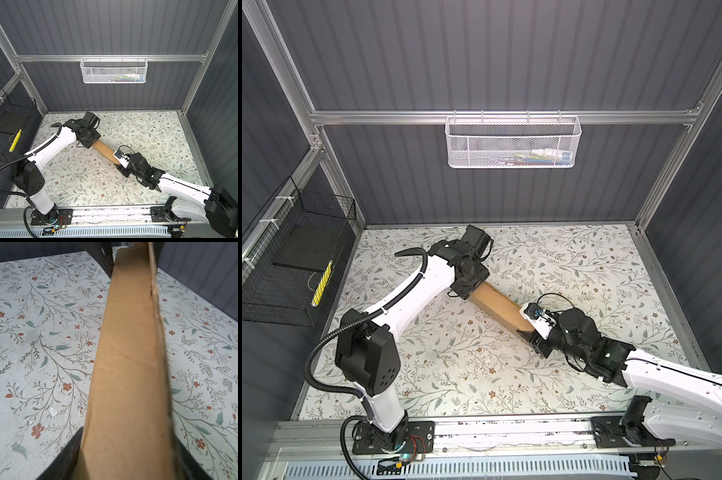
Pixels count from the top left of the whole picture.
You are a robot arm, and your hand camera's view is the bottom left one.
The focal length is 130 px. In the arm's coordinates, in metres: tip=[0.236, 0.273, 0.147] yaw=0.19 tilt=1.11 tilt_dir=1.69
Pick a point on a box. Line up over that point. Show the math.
Box: pixel (131, 365)
Spot straight below the gripper: (109, 450)
Gap right in the image ≈ 0.002 m
Gap up in the image ≈ 0.036 m
Image right, in the arm's axes = (cos(yaw), sin(yaw)) = (cos(0.19), sin(0.19)) = (0.982, 0.189)
Image up, in the arm's axes = (-sin(yaw), cos(yaw)) = (-0.189, 0.982)
Move = gap right × image right + gap up × image up = 0.002 × (0.982, 0.189) + 0.036 × (-0.189, 0.982) = (-0.005, 0.036) m
Target = tip + move = (0.236, 0.273) + (-0.005, 0.036) = (0.231, 0.309) m
Distance to move = √((-0.005)² + 0.036²) = 0.036 m
Lined up before the move (within 0.02 m)? 0.036 ≥ 0.02, so no
